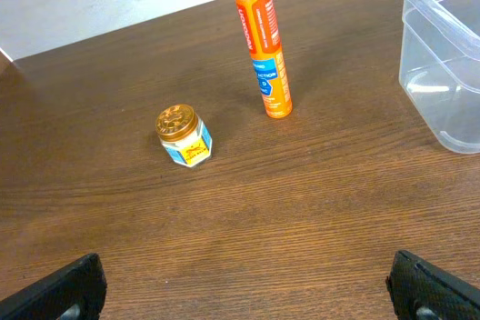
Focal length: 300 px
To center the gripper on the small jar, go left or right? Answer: left
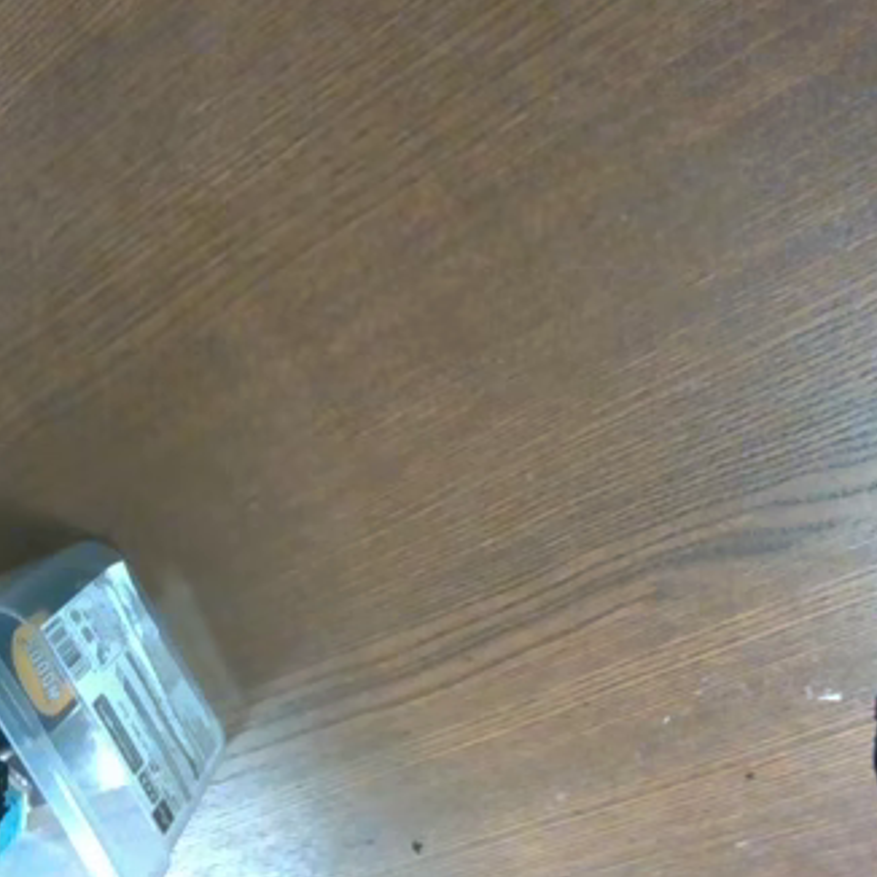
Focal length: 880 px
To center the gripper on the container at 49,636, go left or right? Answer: left
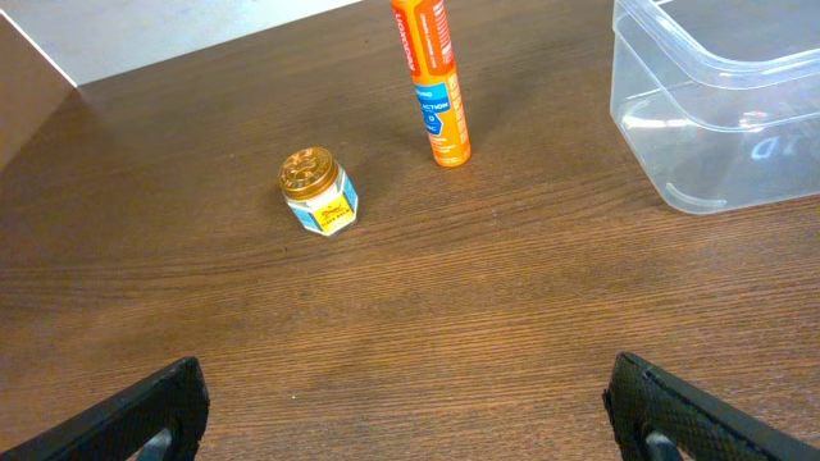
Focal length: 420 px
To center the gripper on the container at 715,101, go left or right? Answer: right
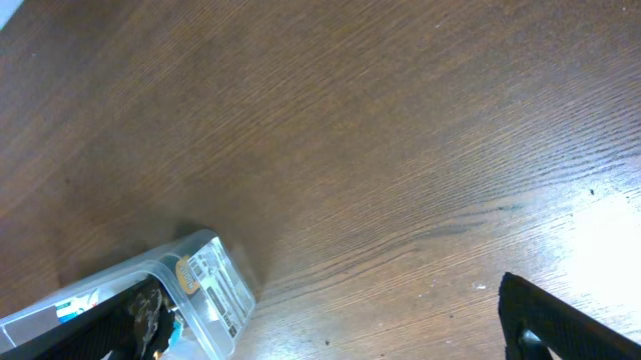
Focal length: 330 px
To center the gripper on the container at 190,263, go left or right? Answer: left
